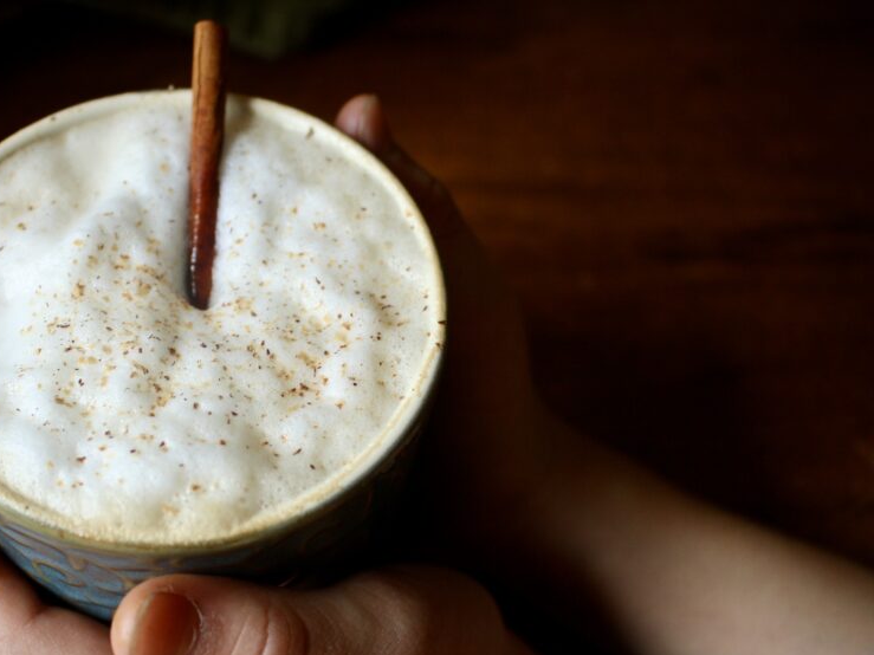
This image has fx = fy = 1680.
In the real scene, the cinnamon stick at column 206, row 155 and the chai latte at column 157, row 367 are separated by 46 millimetres, point to point.
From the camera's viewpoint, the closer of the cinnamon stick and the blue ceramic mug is the blue ceramic mug.
